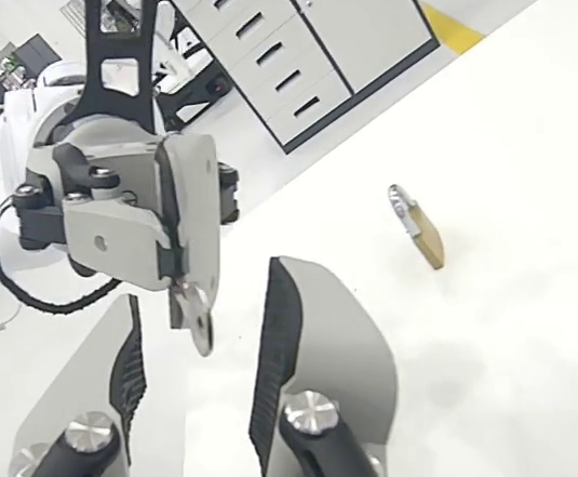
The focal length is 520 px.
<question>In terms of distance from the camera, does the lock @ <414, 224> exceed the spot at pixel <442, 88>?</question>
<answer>No.</answer>
